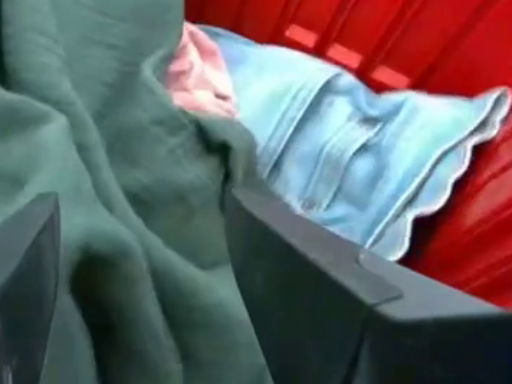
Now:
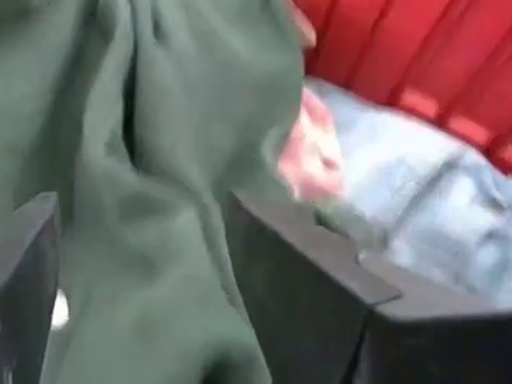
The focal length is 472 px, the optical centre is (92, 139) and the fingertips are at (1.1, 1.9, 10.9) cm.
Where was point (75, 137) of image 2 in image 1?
out of view
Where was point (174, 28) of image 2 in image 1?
out of view
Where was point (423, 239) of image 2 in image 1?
[310, 159]
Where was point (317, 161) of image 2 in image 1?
[208, 93]
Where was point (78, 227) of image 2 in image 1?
out of view
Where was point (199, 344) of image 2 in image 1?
[66, 242]
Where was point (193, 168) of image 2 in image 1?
[65, 83]
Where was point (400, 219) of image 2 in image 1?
[288, 142]
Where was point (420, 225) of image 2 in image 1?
[306, 146]
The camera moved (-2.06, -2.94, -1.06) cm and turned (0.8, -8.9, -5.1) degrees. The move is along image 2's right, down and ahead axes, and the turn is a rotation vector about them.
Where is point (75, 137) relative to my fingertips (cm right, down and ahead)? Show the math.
Match in image 1: out of view, so can't triangulate
Estimated depth ~ 19.2 cm
Right of the camera = (x - centre x) * depth / focal length = (75 - 92) * 19.2 / 472 = -0.7 cm
Down from the camera = (y - centre y) * depth / focal length = (137 - 139) * 19.2 / 472 = -0.1 cm
From the fingertips = (right, down, depth) - fingertips = (-0.7, -0.1, 19.2) - (1.1, 1.9, 10.9) = (-1.8, -2.0, 8.3) cm
Is that point where the fingertips would close? no
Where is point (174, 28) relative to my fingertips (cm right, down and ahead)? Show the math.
Match in image 1: out of view, so can't triangulate
Estimated depth ~ 22.6 cm
Right of the camera = (x - centre x) * depth / focal length = (174 - 92) * 22.6 / 472 = 3.9 cm
Down from the camera = (y - centre y) * depth / focal length = (28 - 139) * 22.6 / 472 = -5.3 cm
From the fingertips = (right, down, depth) - fingertips = (3.9, -5.3, 22.6) - (1.1, 1.9, 10.9) = (2.8, -7.2, 11.7) cm
Is that point where the fingertips would close? no
